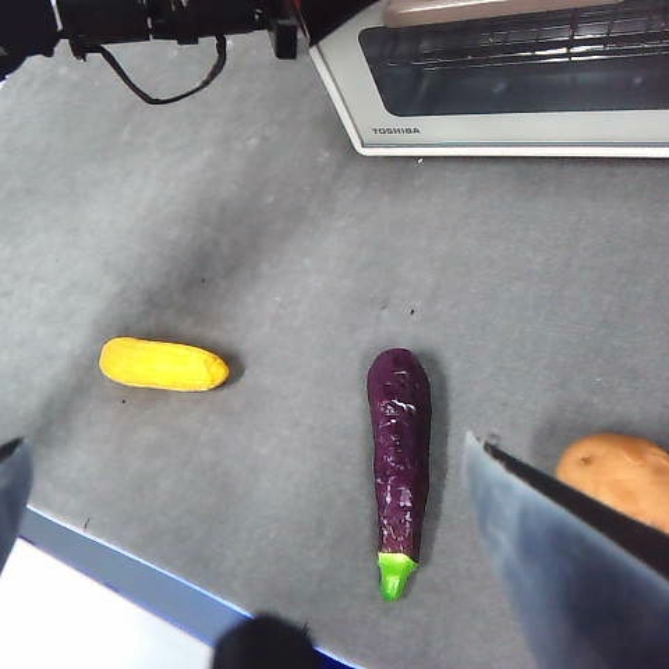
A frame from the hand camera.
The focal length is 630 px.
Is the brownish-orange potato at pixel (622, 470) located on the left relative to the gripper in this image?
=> no
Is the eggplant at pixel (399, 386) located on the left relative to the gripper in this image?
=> no
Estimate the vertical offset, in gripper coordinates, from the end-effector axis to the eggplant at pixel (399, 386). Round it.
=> down: 12 centimeters
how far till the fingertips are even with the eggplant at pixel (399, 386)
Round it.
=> 28 centimeters
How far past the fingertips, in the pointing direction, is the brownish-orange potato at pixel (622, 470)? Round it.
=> 17 centimeters
